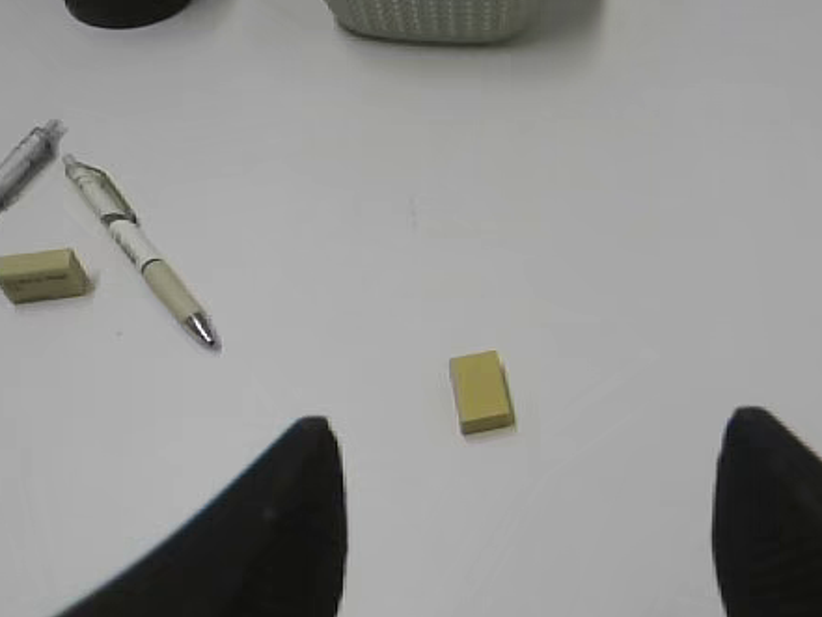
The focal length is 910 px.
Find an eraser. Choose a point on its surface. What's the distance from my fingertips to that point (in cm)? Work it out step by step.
Where the fingertips would meet: pixel (535, 485), depth: about 12.1 cm
Eraser: pixel (483, 390), depth: about 37.7 cm
Forward = object depth - fingertip depth = 37.7 - 12.1 = 25.6 cm
Right of the fingertips: about -2.4 cm
Down from the fingertips: about 1.5 cm
Total distance = sqrt(forward^2 + right^2 + down^2) = sqrt(25.6^2 + (-2.4)^2 + 1.5^2) = 25.8 cm
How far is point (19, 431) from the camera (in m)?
0.374
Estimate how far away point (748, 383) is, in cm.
39.4
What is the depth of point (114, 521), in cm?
35.2
